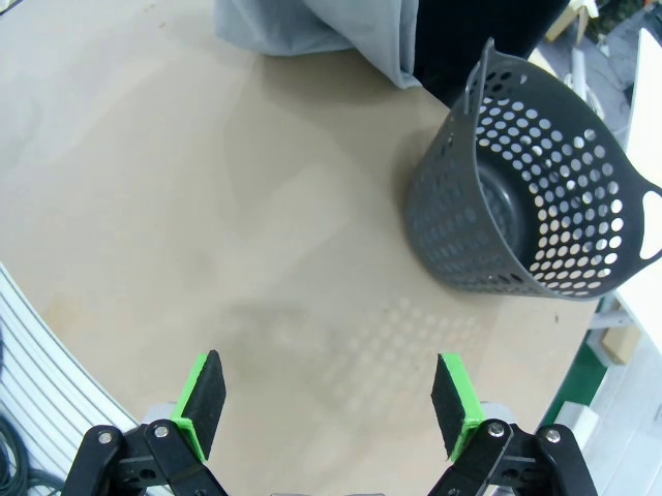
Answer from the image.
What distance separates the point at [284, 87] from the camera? The camera is 47.0 cm from the point at [284, 87].
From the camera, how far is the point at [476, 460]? Roughly 7.9 cm.
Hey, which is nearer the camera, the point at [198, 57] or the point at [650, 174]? The point at [198, 57], by the look of it.
